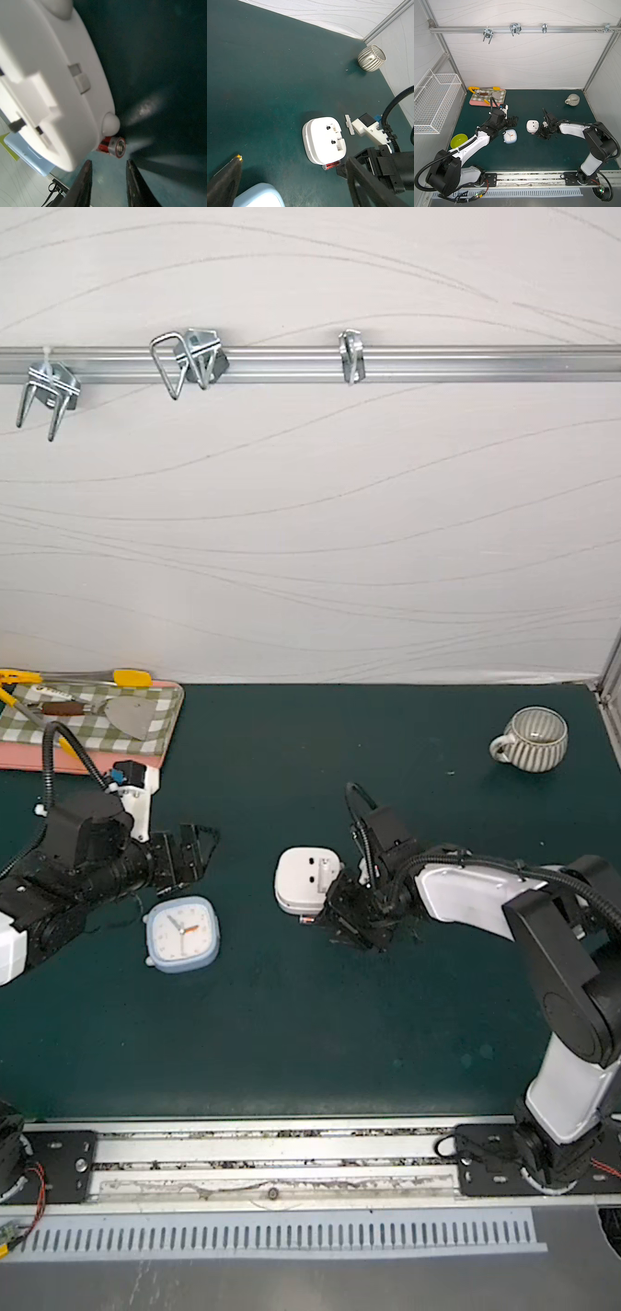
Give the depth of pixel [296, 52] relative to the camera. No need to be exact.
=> 37 cm or so.
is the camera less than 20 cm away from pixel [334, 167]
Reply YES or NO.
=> NO
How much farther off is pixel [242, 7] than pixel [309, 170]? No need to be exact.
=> 6 cm behind.
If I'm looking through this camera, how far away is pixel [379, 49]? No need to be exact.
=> 56 cm.
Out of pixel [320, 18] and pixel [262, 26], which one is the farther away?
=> Pixel [320, 18], by depth.
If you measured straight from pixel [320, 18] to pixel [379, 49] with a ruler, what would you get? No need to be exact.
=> approx 29 cm
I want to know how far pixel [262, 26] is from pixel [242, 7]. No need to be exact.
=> It's about 7 cm.
